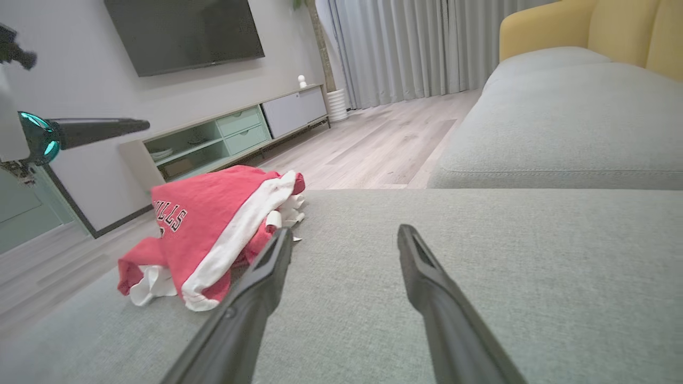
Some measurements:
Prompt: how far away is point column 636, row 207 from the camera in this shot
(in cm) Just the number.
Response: 23.7

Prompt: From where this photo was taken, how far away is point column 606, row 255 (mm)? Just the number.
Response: 192

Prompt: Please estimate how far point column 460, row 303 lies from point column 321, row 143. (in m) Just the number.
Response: 2.565

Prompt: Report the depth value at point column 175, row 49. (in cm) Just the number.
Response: 192.2

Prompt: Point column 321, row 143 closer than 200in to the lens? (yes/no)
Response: yes

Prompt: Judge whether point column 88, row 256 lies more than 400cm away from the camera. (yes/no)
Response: no

